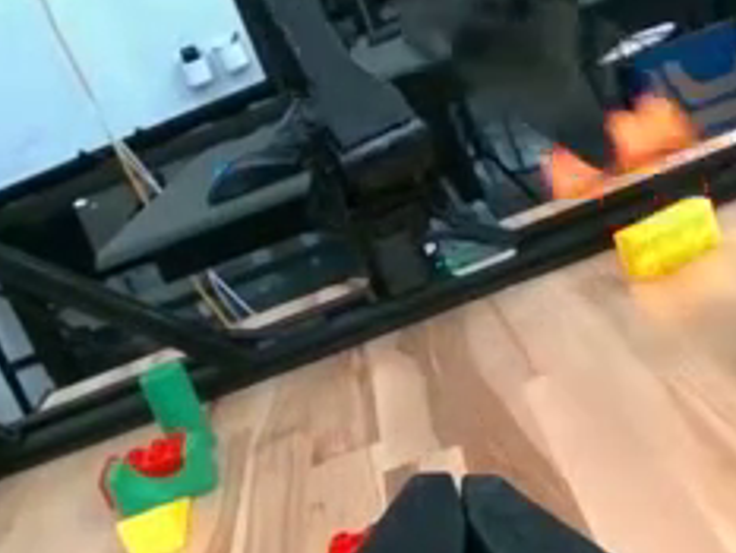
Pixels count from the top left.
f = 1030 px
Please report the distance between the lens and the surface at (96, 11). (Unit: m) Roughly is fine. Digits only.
3.73

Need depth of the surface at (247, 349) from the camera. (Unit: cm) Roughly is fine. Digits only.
80

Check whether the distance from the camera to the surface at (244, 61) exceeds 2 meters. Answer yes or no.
Yes.

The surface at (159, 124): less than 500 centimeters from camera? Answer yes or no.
Yes.

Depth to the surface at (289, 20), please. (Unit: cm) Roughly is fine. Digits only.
74

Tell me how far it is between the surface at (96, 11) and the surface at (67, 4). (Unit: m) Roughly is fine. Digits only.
0.10

